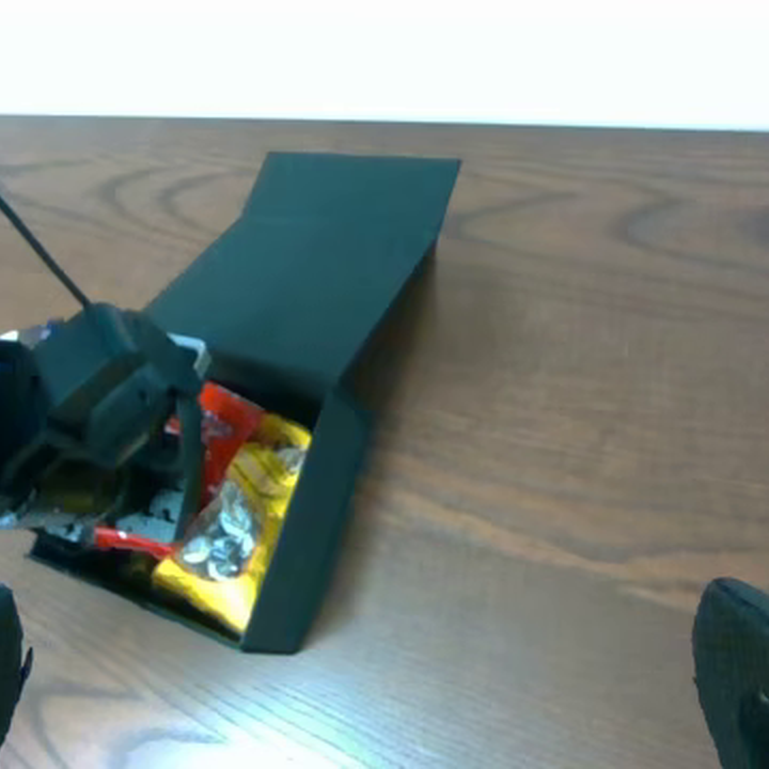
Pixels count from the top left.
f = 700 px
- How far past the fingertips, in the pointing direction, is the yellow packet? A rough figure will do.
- 12 inches
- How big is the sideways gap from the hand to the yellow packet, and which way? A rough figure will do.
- Left by 4 inches
